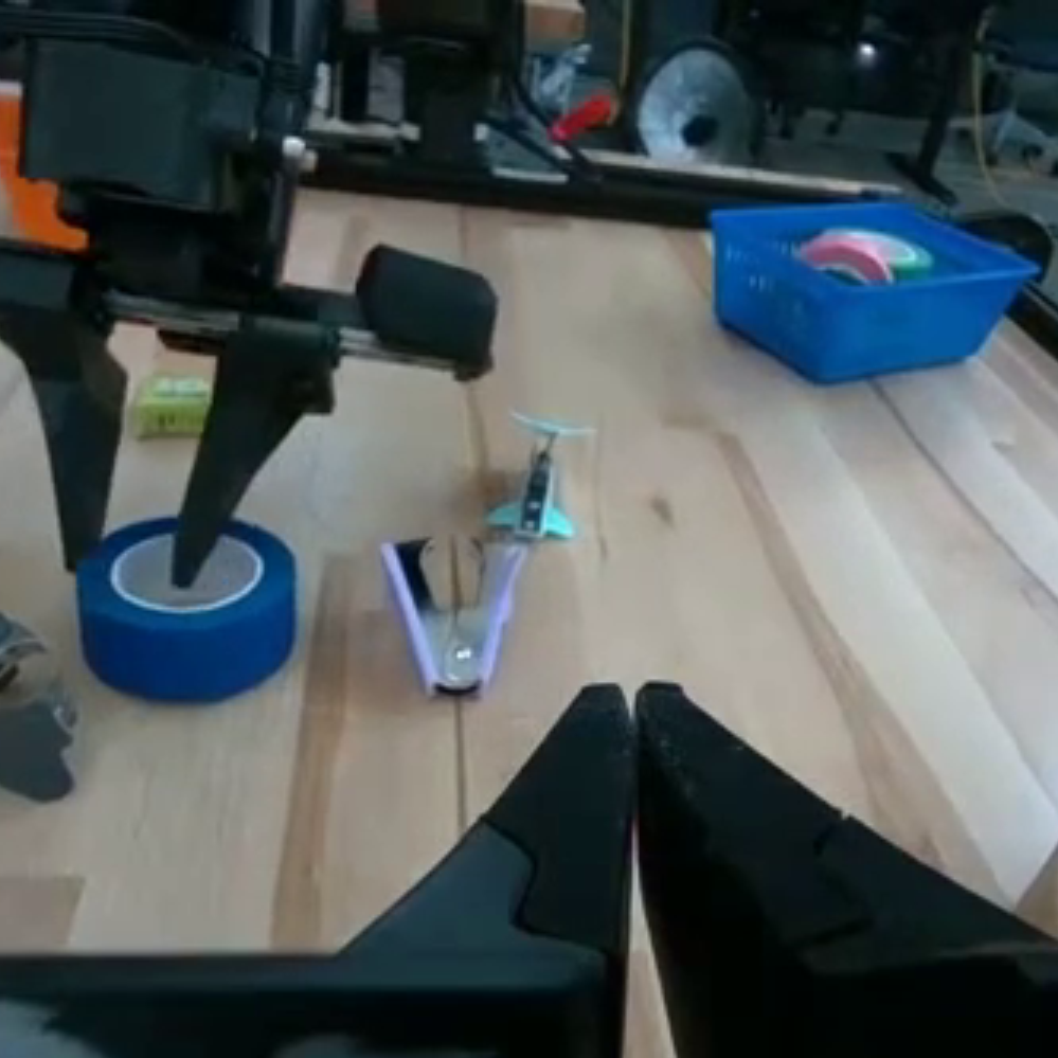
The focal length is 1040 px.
To slide the blue basket located at x=846, y=332 to the nearest side edge of the photo, which way should it move, right or left? Answer: right
Sliding the blue basket located at x=846, y=332 straight sideways out of the frame, which way is the longer trip, left or right? Answer: left
